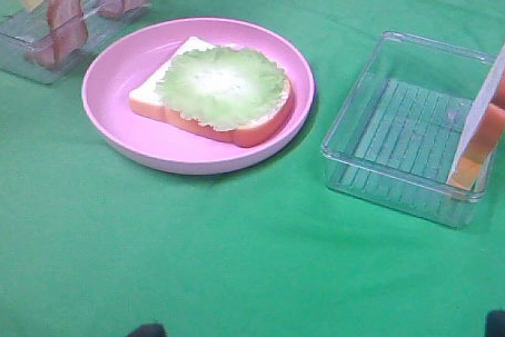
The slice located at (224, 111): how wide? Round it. Approx. 0.13 m
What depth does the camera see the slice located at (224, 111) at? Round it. Approx. 0.49 m
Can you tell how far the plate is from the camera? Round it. Approx. 0.49 m
